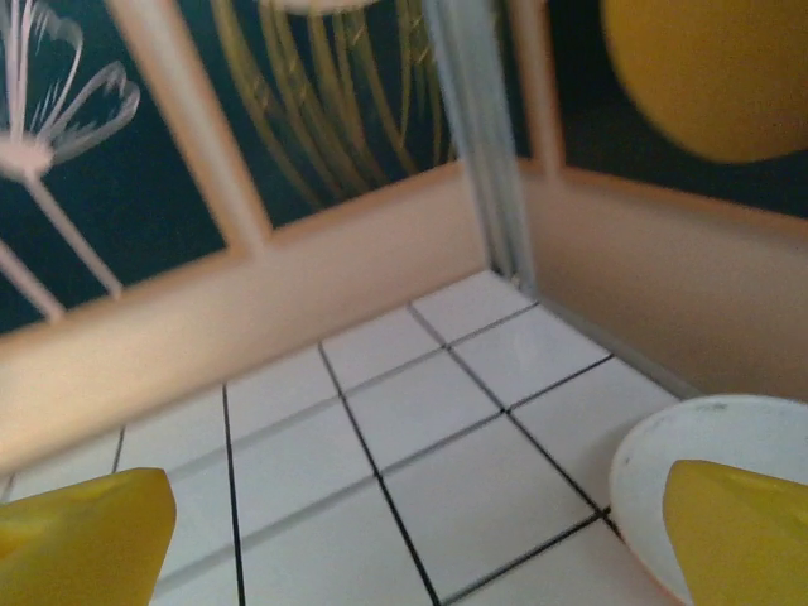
The white bowl located at (707,433) sits 0.209 m from the gripper's fingertips.
